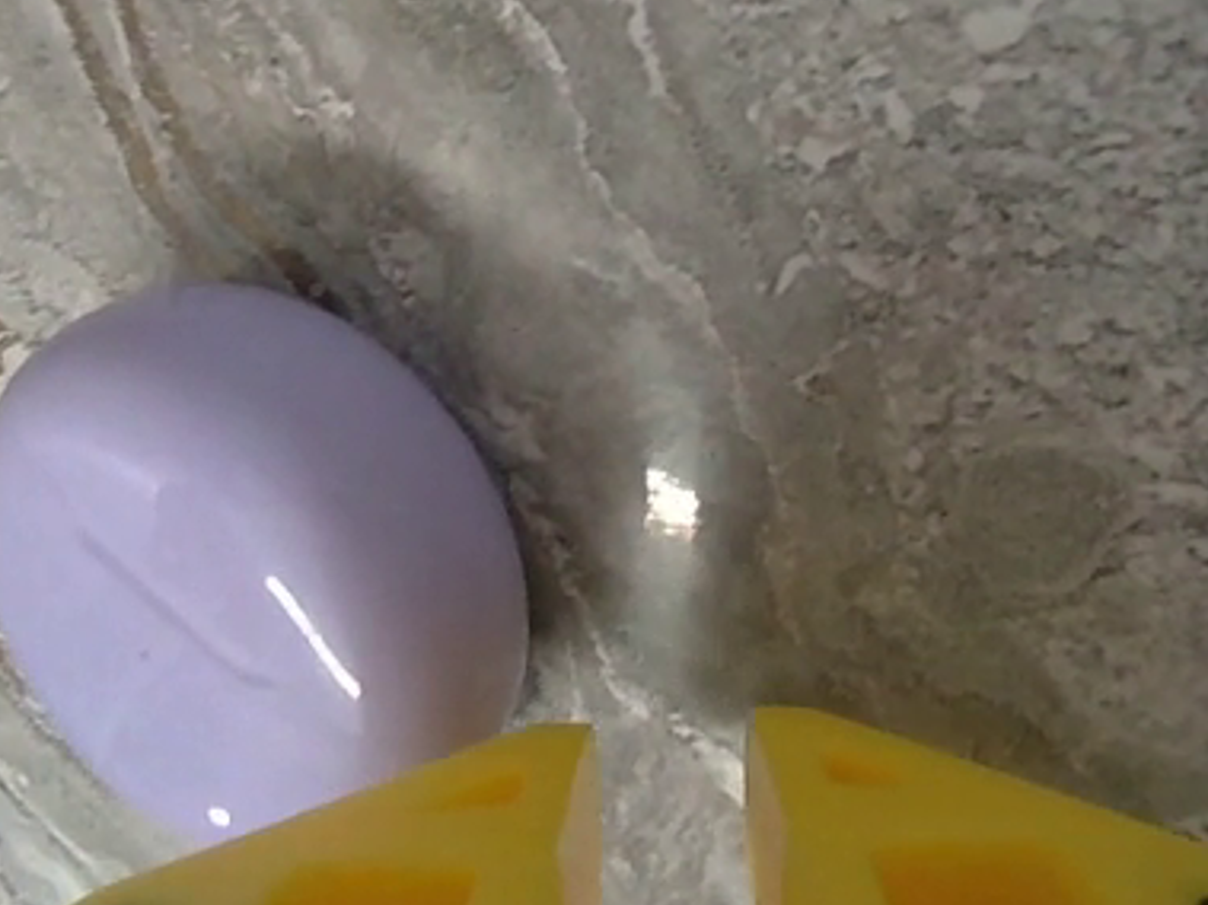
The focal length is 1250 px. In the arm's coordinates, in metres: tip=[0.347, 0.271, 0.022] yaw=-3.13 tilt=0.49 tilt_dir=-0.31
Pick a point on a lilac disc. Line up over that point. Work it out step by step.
Lilac disc: at (250, 556)
Going straight down, the gripper lands at: (710, 720)
Gap right in the picture: about -0.025 m
Gap up in the picture: about 0.020 m
Picture right, in the arm's axes = (cos(yaw), sin(yaw)) = (cos(-3.13), sin(-3.13)) = (-1.000, -0.012)
Picture up, in the arm's axes = (-sin(yaw), cos(yaw)) = (0.012, -1.000)
Move = gap right * picture right + gap up * picture up = -0.025 * (-1.000, -0.012) + 0.020 * (0.012, -1.000) = (0.025, -0.020) m
New position = tip + move = (0.347, 0.271) + (0.025, -0.020) = (0.372, 0.251) m
Distance to move = sqrt(0.025^2 + (-0.020)^2) = 0.032 m
Lined up before moving (within 0.02 m)? 0.032 >= 0.02, so no
